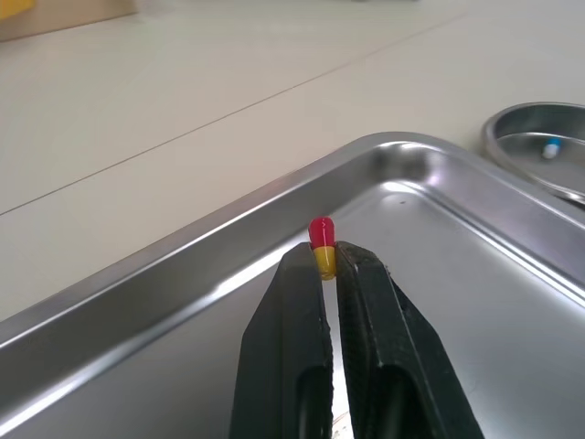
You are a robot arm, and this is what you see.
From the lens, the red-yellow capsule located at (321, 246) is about 10 centimetres away.
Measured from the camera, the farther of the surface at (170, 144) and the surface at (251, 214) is the surface at (170, 144).
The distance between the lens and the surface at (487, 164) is 19 centimetres.
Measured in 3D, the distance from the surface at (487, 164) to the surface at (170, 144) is 22 centimetres.
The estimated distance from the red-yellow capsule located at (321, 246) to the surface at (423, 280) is 11 centimetres.
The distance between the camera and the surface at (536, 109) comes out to 24 centimetres.
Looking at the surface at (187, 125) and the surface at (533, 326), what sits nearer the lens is the surface at (533, 326).
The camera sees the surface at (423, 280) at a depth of 18 centimetres.
